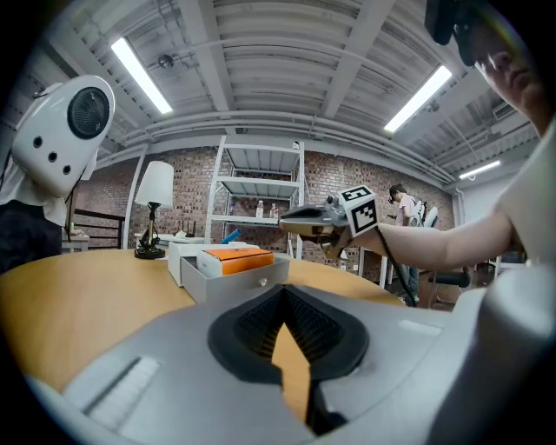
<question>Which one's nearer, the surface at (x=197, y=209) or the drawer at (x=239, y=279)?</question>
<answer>The drawer at (x=239, y=279)</answer>
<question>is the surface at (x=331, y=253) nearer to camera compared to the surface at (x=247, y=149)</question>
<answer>Yes</answer>
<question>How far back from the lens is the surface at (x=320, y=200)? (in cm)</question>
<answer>202.6cm</answer>
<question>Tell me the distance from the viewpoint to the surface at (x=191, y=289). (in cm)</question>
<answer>21.3cm</answer>
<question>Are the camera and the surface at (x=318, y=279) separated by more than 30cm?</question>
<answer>Yes</answer>
